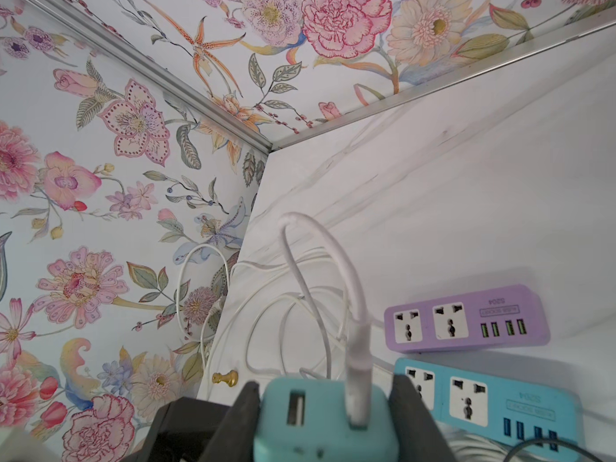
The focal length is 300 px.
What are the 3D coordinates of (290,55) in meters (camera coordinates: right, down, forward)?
(-0.031, -0.298, 0.545)

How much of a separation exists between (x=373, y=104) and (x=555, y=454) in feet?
1.784

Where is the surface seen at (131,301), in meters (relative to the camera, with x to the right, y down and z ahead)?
(-0.394, 0.147, 0.672)

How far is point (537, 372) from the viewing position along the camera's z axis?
0.270m

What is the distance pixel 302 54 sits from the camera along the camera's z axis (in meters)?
0.531

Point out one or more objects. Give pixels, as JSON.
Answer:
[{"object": "white cable", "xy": [343, 261]}]

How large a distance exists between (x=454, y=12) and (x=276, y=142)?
53.8 centimetres

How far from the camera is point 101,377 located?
63.7 centimetres

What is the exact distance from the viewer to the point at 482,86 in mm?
412

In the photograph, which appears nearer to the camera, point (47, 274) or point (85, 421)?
point (47, 274)

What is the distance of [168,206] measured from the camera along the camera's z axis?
72.3 cm

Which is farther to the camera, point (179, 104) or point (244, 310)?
point (179, 104)

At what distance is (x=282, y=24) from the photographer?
48.9 centimetres

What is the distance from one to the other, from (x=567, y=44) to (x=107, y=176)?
2.616 feet

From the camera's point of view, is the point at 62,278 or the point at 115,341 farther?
the point at 115,341

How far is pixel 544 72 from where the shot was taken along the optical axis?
35.5cm

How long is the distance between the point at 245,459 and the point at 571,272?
334 mm

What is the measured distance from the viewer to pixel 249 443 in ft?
0.242
